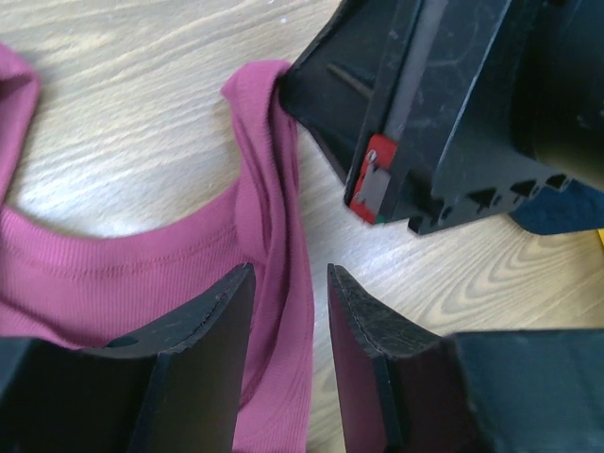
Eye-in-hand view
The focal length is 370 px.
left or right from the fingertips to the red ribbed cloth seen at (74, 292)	left
